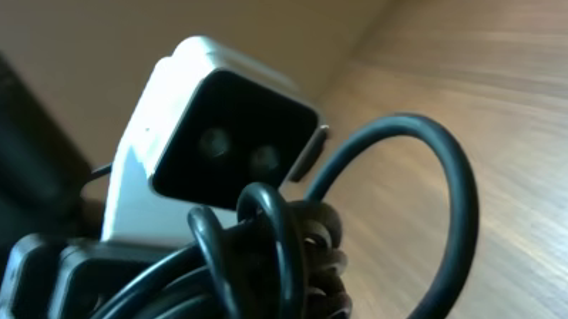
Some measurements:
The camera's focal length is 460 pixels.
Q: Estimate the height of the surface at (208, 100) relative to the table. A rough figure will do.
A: ~28 centimetres
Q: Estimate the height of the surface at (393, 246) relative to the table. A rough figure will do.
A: ~0 centimetres
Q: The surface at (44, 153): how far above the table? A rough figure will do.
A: ~30 centimetres
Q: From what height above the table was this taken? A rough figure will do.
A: ~30 centimetres
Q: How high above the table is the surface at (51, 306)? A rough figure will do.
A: ~28 centimetres
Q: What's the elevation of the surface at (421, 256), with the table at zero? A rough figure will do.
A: ~0 centimetres
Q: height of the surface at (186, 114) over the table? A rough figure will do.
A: ~28 centimetres
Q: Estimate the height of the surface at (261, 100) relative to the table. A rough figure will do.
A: ~27 centimetres
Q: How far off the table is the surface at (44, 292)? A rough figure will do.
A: ~29 centimetres
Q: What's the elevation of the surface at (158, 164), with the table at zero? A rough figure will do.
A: ~28 centimetres
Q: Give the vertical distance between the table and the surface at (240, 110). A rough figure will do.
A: ~27 centimetres
